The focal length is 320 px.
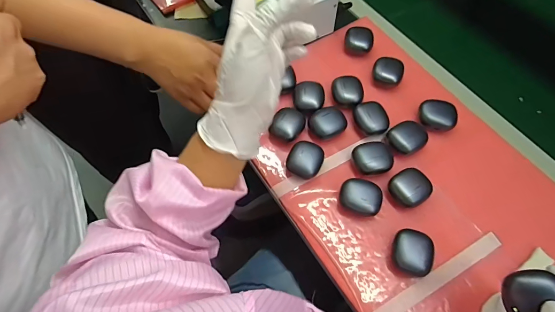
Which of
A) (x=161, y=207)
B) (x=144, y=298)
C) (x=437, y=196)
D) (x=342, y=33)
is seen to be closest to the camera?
(x=144, y=298)

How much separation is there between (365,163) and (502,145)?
0.757 feet

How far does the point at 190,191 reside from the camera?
300 millimetres

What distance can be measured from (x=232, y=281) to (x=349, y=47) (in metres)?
0.457

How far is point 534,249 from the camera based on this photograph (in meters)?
0.422

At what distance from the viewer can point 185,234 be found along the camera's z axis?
30.6 centimetres

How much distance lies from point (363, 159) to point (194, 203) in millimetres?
266

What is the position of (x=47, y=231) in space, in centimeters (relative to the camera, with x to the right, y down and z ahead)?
(-26.2, 8.5, 36.6)

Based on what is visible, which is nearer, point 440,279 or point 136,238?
point 136,238

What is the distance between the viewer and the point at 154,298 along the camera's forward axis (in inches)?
9.01

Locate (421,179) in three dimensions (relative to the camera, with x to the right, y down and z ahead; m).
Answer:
(0.204, 0.033, 0.455)

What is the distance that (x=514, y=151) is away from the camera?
0.493 meters

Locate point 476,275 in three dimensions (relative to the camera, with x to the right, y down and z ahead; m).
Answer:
(0.253, 0.153, 0.410)

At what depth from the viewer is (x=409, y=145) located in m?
0.478

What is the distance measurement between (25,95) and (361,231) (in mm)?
398

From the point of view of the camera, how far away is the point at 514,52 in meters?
0.780

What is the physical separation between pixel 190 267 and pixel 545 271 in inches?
12.97

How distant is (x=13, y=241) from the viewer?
0.316m

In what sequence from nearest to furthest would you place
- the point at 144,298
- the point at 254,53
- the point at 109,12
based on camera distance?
the point at 144,298 < the point at 254,53 < the point at 109,12

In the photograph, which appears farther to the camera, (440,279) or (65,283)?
(440,279)

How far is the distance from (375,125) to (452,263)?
21.7 centimetres

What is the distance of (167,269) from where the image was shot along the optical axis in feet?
0.774

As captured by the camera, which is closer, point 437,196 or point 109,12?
point 109,12
